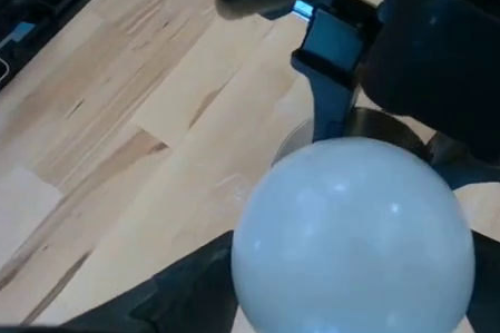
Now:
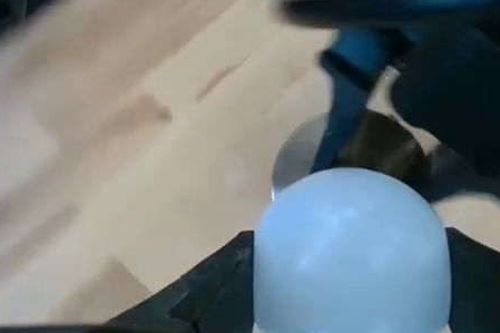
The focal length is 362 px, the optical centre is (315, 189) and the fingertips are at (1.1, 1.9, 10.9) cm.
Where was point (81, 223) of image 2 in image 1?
[90, 267]
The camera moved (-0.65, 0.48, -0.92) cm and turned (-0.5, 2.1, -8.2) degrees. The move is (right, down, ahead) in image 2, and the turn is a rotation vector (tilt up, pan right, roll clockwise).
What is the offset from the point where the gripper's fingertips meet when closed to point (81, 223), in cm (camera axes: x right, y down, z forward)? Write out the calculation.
Match in image 1: (90, 267)
Lens distortion: small
Corrected for the turn = (90, 267) rotated by (0.5, -2.1, 8.2) degrees = (63, 231)
Disparity in x = 63 - 81 = -18 px
Pixels from centre = 63 - 315 = -252 px
Depth = (focal length * move right - pixels from centre * move ahead) / disparity = (362 * (-0.65) - (-252) * (-0.92)) / (-18) = (-235.3 - 231.84) / (-18) = -467.14 / (-18) = 26.0 cm
Right of the camera: about -17.0 cm
Down from the camera: about 2.5 cm
Offset = (right, down, depth) - fingertips = (-17.0, 2.5, 26.0) - (1.1, 1.9, 10.9) = (-18.1, 0.6, 15.1) cm
Is that point where the fingertips would close? no
